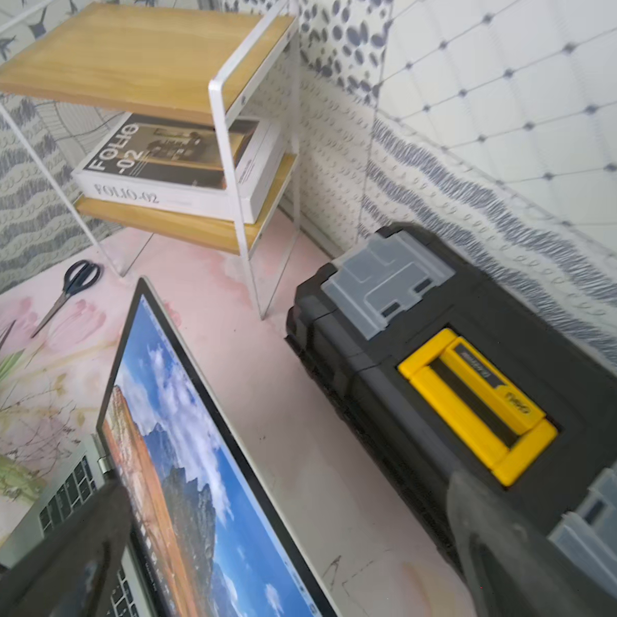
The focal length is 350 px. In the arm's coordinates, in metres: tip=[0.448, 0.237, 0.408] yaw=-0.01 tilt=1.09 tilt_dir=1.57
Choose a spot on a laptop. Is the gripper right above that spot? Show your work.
Laptop: at (213, 560)
Where the gripper would land: (290, 532)
Offset right in the image ≈ -0.052 m
Offset up in the image ≈ -0.011 m
Image right, in the arm's axes = (cos(yaw), sin(yaw)) = (cos(-0.01), sin(-0.01)) = (1.000, -0.010)
Image up, in the arm's axes = (-sin(yaw), cos(yaw)) = (0.010, 1.000)
Move = offset right · image right + offset up · image up = -0.052 · (1.000, -0.010) + (-0.011) · (0.010, 1.000) = (-0.052, -0.010) m
Goal = tip + move = (0.448, 0.237) + (-0.052, -0.010) = (0.396, 0.227) m
Length of the move = √((-0.052)² + (-0.010)²) = 0.053 m
Lined up (within 0.02 m)? 0.053 ≥ 0.02, so no
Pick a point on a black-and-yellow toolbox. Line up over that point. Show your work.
Black-and-yellow toolbox: at (456, 384)
Where the gripper would land: (290, 532)
Offset right in the image ≈ 0.153 m
Offset up in the image ≈ 0.117 m
Image right, in the arm's axes = (cos(yaw), sin(yaw)) = (cos(-0.01), sin(-0.01)) = (1.000, -0.010)
Image up, in the arm's axes = (-sin(yaw), cos(yaw)) = (0.010, 1.000)
Move = offset right · image right + offset up · image up = 0.153 · (1.000, -0.010) + 0.117 · (0.010, 1.000) = (0.154, 0.115) m
Goal = tip + move = (0.448, 0.237) + (0.154, 0.115) = (0.602, 0.352) m
Length of the move = √(0.154² + 0.115²) = 0.192 m
Already lined up (within 0.02 m)? 0.192 ≥ 0.02, so no
